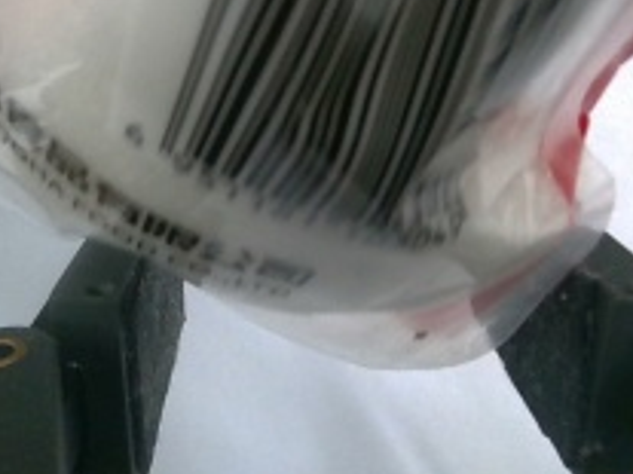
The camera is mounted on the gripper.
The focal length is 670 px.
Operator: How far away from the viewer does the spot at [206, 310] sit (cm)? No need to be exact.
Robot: About 17 cm.
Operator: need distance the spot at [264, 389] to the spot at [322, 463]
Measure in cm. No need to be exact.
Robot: About 2 cm.
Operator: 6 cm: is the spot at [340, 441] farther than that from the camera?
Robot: Yes.
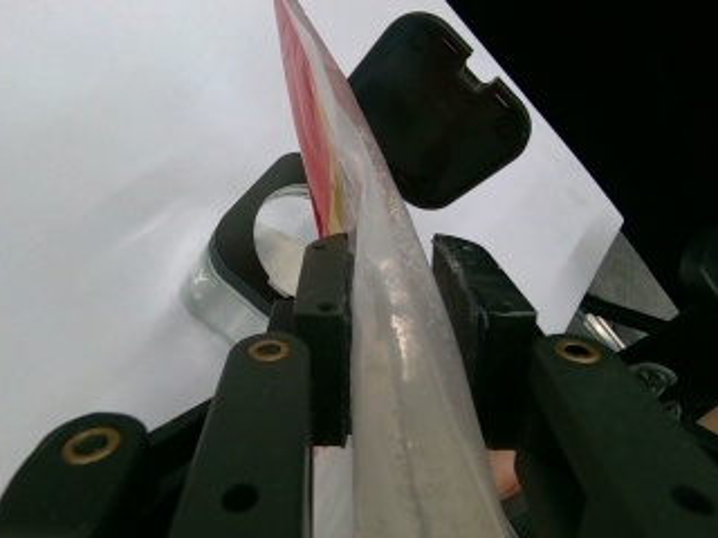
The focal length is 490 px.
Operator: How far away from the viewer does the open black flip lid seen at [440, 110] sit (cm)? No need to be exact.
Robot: About 20 cm.
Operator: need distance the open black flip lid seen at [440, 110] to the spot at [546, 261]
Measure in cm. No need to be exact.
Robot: About 26 cm.
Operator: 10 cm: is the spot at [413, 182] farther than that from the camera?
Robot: Yes.
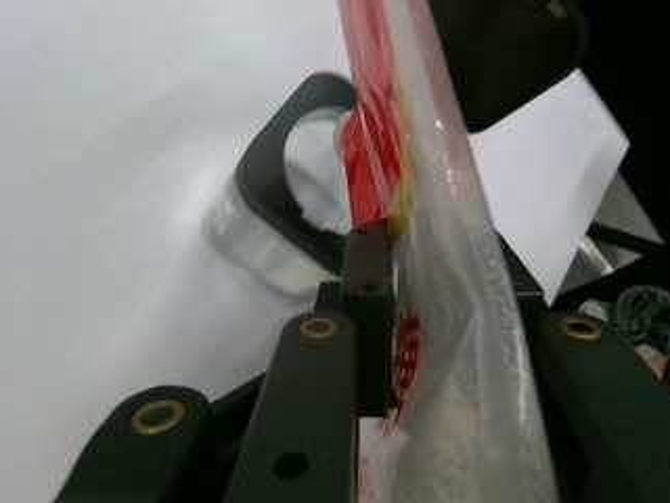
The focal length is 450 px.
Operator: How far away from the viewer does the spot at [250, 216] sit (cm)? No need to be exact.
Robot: About 19 cm.
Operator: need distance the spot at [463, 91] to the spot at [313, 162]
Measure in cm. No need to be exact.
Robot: About 11 cm.
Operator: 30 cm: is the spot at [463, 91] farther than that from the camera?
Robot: No.
